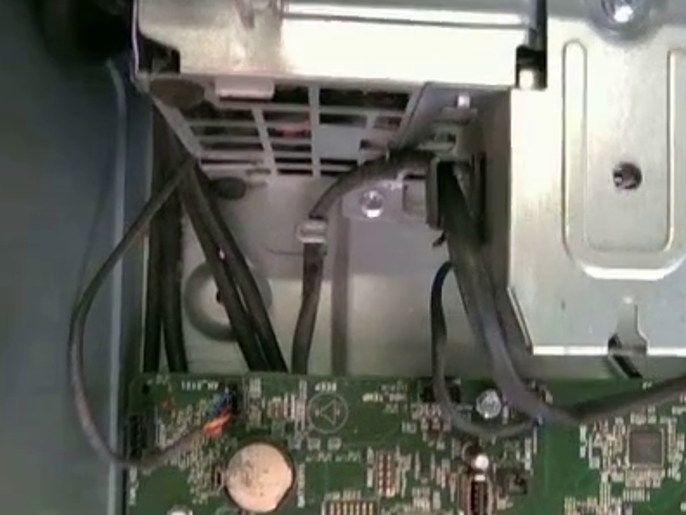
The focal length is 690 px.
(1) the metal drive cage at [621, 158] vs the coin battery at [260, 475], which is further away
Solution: Looks like the coin battery.
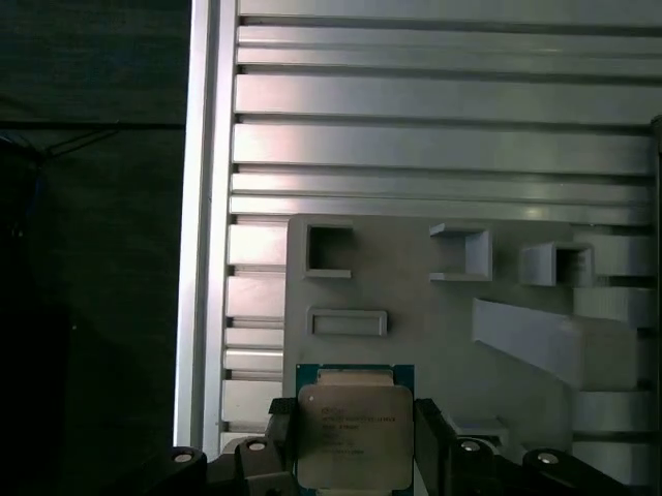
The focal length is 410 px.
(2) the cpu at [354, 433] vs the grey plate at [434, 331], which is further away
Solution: Looks like the grey plate.
